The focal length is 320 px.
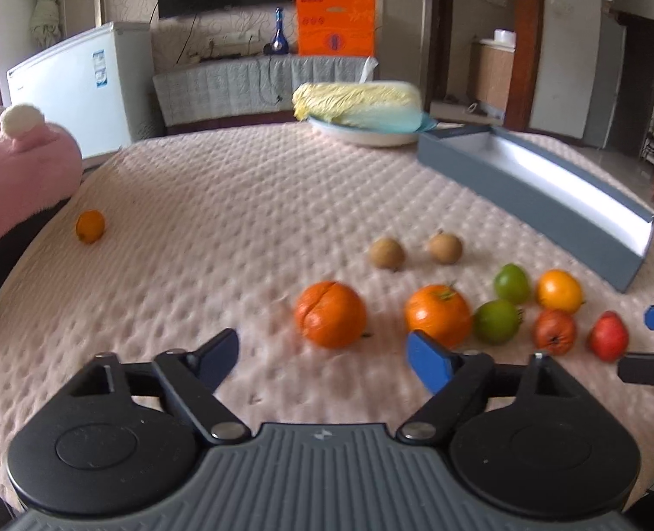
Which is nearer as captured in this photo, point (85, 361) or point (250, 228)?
point (85, 361)

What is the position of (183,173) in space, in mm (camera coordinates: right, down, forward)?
(-176, -113, 359)

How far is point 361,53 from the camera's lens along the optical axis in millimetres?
1434

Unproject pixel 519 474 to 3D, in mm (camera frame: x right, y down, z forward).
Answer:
(34, 37, 40)

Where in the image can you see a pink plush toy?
(18,179)

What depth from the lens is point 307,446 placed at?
2.16 inches

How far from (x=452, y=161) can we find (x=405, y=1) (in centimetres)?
199.2

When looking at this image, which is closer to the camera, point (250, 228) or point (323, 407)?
point (323, 407)

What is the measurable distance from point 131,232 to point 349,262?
0.212 meters

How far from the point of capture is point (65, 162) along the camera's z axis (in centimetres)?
28.4

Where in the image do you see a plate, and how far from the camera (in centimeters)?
(368, 137), 38.5 centimeters

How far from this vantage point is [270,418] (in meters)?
0.146

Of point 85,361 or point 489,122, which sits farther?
point 489,122

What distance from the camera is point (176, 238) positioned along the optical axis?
262mm

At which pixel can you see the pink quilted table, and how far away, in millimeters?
(221, 230), 266 millimeters

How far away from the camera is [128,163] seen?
412mm

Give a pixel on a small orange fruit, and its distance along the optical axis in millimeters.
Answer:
(90,226), 250 millimeters

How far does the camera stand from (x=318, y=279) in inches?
8.65

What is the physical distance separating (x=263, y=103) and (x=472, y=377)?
178.1cm

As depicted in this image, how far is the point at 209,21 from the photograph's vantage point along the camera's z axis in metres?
1.494

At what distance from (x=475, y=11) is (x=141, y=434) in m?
3.914
